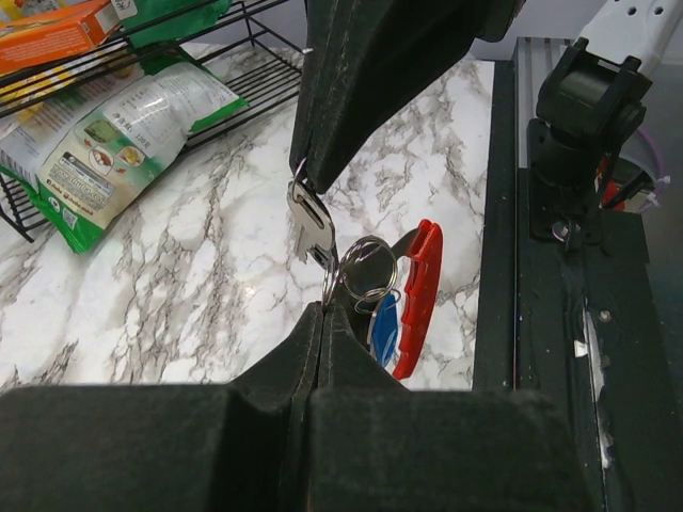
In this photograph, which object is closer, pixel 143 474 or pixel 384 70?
pixel 143 474

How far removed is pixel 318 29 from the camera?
11.2 cm

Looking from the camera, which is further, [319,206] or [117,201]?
[117,201]

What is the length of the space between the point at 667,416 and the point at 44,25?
0.665m

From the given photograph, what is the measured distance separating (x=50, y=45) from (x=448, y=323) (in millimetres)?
447

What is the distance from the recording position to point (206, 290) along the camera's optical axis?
1.419 feet

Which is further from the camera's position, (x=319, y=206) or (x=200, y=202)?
(x=200, y=202)

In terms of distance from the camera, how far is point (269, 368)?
0.288ft

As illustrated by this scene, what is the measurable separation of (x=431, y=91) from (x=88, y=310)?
1.720 feet

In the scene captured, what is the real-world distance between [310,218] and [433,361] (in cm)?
27.1

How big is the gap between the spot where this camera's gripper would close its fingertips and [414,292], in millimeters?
77

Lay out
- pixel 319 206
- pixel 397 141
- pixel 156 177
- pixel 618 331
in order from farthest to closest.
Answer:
pixel 397 141, pixel 156 177, pixel 618 331, pixel 319 206

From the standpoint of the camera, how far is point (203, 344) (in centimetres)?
39.8

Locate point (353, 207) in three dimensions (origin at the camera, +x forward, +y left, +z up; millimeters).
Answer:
(486, -11, 62)

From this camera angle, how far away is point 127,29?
0.423 meters

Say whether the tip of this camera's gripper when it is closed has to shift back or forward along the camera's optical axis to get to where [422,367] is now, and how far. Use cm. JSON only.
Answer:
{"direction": "forward", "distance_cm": 22.2}

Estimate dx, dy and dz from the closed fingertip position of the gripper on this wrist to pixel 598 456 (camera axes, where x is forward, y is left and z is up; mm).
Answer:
(171, -203, -132)

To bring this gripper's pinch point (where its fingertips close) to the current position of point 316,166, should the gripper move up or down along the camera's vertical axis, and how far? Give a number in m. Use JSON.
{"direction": "up", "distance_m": 0.047}

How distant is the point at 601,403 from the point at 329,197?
13.30 inches

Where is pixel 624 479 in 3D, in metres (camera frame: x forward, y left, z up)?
(0.310, -0.210, -0.164)

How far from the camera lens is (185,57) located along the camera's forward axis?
0.514 metres

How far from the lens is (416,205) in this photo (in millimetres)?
481

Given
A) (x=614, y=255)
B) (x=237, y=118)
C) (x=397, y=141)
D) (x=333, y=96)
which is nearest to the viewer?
(x=333, y=96)

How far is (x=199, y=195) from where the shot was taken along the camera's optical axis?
1.681 ft

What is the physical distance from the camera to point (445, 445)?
0.102 feet

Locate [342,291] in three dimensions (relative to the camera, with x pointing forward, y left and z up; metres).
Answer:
(0.151, 0.001, -0.011)

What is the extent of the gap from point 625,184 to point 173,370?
20.87 inches
